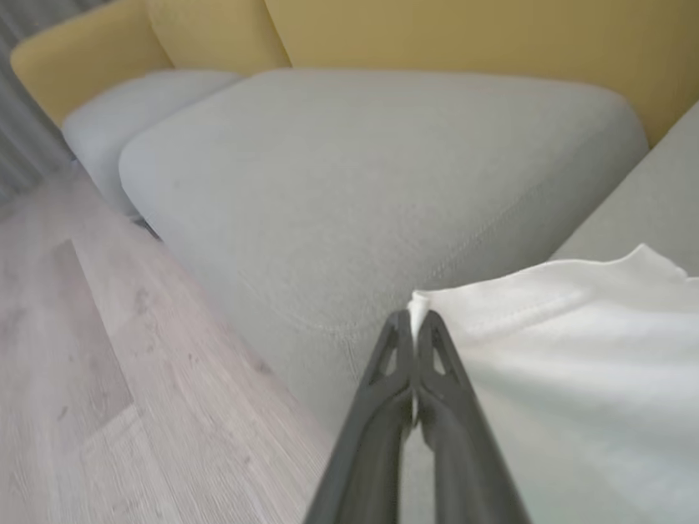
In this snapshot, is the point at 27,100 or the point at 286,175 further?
the point at 27,100

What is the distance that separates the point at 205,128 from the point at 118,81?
1.578m

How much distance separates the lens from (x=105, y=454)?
838 mm

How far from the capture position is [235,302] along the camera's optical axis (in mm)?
529

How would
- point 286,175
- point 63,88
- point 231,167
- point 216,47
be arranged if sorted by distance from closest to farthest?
point 286,175 < point 231,167 < point 216,47 < point 63,88

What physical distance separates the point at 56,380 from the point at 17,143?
2.256m

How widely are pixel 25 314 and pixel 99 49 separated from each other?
1304 millimetres

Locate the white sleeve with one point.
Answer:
(612, 372)

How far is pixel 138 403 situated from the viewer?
35.86 inches

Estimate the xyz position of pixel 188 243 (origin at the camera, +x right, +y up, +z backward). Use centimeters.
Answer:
(-24.2, 2.7, -66.3)

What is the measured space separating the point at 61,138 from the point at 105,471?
8.696 feet

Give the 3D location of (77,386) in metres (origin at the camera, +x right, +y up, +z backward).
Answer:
(-0.647, -0.300, -1.041)

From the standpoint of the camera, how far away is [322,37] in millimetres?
1103

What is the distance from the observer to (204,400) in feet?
2.770

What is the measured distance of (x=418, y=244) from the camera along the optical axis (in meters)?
0.402

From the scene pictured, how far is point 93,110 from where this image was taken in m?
1.738

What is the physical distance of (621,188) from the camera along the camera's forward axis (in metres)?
0.359

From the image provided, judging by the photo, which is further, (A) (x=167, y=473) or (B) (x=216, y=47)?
(B) (x=216, y=47)
